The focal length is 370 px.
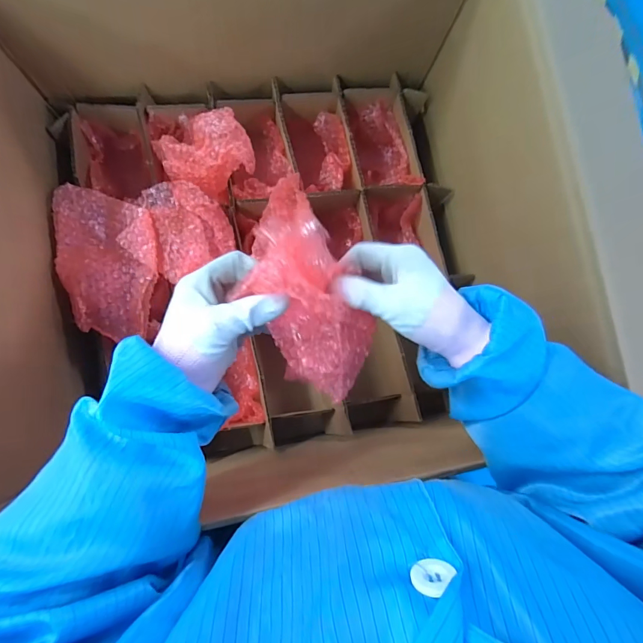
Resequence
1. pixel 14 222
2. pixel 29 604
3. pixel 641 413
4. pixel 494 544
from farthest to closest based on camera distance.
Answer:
pixel 14 222
pixel 641 413
pixel 29 604
pixel 494 544

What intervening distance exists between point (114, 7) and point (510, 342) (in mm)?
544

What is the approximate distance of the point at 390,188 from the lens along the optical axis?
536mm

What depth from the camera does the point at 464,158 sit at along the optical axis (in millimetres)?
515

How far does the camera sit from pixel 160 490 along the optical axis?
0.240m

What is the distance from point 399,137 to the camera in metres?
0.566

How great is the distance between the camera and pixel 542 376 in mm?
258

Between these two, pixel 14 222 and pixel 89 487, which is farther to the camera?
pixel 14 222

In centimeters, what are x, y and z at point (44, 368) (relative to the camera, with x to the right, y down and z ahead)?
(-30.7, 5.2, 41.5)

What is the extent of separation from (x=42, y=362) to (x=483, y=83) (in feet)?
1.981

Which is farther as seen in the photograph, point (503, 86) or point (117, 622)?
point (503, 86)

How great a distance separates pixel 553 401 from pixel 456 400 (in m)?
0.071

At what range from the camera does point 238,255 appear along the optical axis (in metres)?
0.274

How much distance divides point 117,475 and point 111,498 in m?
0.013

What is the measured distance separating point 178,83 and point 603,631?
65.6 cm

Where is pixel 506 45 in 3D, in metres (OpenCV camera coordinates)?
(0.200, -0.299, 0.406)

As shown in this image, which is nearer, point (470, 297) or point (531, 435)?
point (531, 435)

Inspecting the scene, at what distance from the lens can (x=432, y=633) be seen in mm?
132

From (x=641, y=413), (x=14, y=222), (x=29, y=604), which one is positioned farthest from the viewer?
(x=14, y=222)

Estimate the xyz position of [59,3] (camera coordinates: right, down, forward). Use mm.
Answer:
(-281, -341, 402)

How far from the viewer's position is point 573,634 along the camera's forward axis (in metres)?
0.141

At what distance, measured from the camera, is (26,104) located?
46.1cm

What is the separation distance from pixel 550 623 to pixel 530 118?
432 mm
